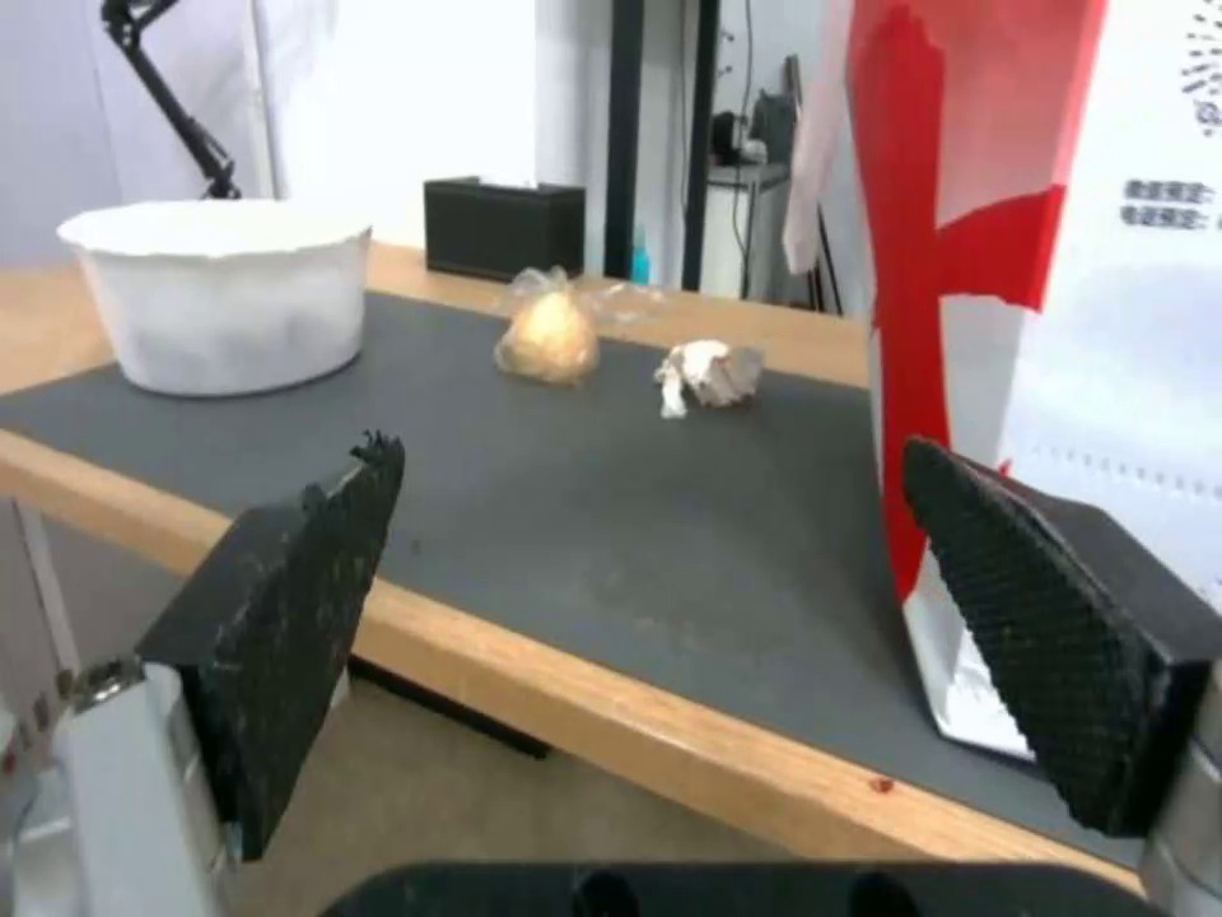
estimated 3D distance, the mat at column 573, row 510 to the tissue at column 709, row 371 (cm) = 17.1
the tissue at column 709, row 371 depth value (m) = 0.498
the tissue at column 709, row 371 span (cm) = 8.5
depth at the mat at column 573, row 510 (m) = 0.385
